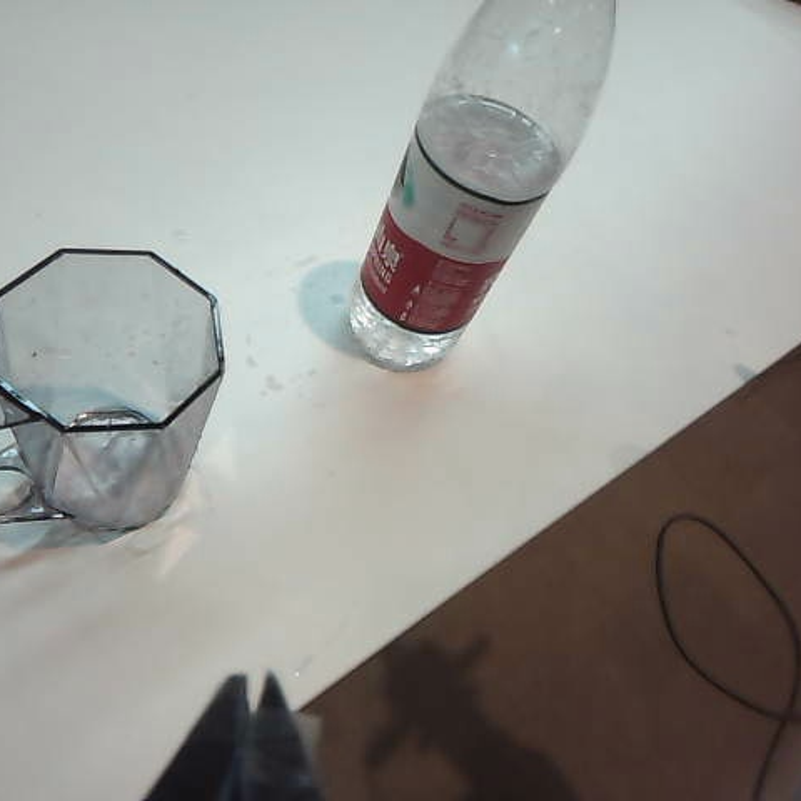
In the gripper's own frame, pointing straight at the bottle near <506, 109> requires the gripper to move up.
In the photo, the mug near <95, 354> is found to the left of the gripper.
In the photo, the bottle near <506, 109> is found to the right of the gripper.
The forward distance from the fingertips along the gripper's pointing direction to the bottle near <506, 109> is 23.6 cm.
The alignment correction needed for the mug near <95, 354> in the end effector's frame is 9.4 cm left and 6.3 cm down.
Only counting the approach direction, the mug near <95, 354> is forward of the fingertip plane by 23.5 cm.
